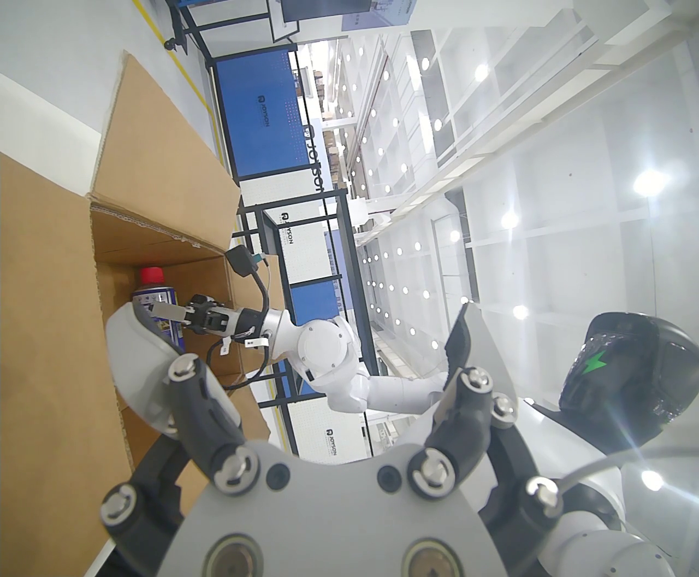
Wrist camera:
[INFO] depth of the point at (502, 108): 389 cm
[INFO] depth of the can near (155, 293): 42 cm
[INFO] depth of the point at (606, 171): 312 cm
